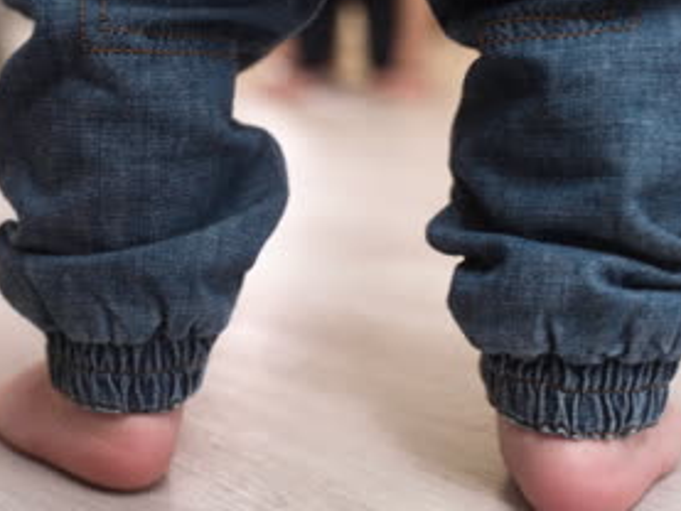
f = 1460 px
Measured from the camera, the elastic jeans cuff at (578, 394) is 57 centimeters away.
